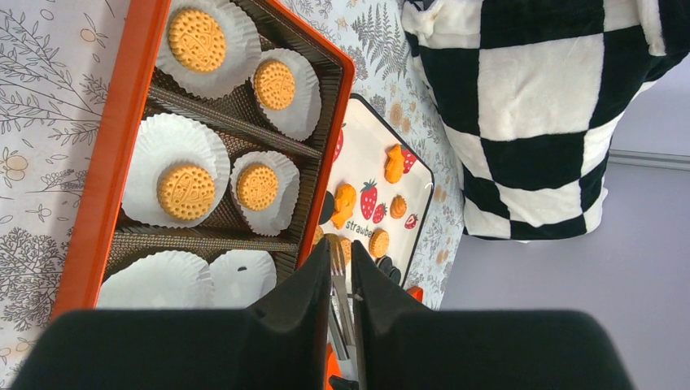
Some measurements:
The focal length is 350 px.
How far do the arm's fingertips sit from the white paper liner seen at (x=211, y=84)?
Roughly 227 mm.
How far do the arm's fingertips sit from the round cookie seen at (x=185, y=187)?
Roughly 203 mm.
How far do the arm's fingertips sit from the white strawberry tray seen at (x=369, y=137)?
Roughly 393 mm.
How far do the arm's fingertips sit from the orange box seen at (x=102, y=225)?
Roughly 174 mm.
